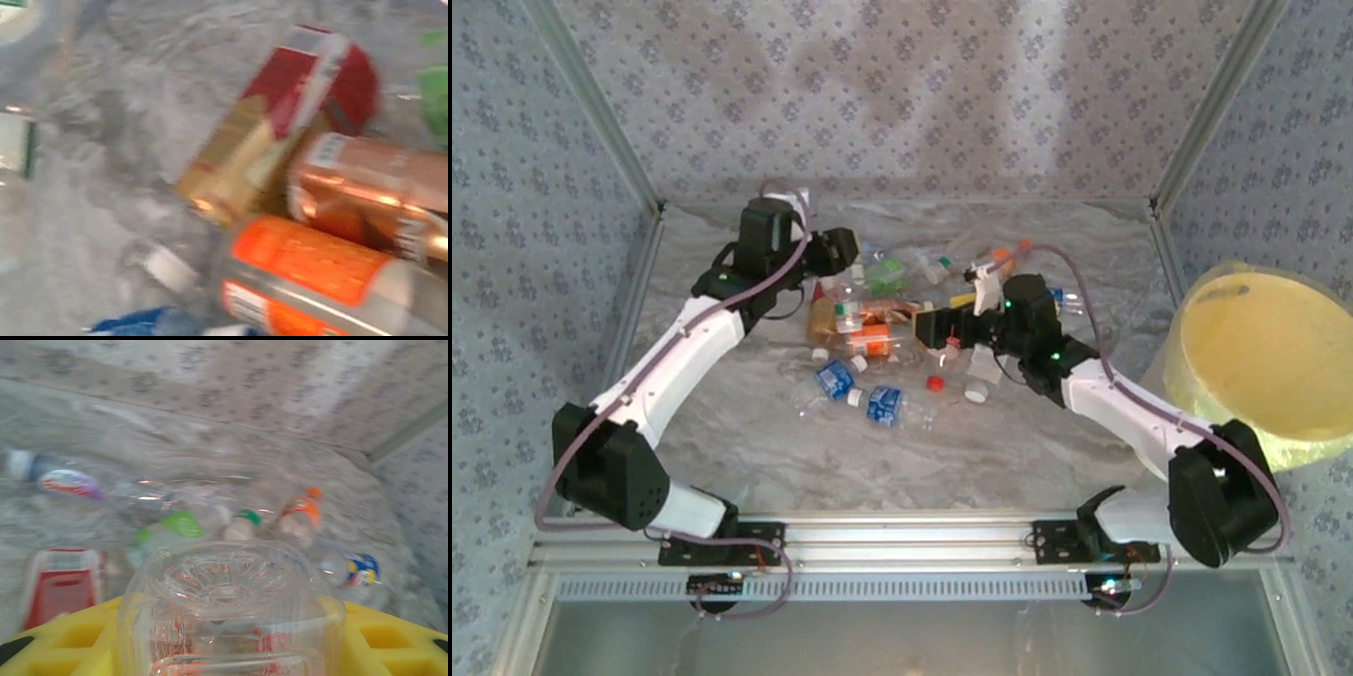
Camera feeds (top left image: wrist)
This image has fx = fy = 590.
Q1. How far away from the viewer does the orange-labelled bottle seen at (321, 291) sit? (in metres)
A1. approx. 0.260 m

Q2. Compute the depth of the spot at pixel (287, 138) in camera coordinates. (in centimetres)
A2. approx. 33.4 cm

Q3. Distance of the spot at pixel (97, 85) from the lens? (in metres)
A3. approx. 0.602 m

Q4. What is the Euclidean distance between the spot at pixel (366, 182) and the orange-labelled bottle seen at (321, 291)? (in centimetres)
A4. approx. 5.9 cm

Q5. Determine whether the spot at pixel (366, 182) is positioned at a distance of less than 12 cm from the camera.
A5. nope

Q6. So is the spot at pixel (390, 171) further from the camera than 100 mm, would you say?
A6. yep

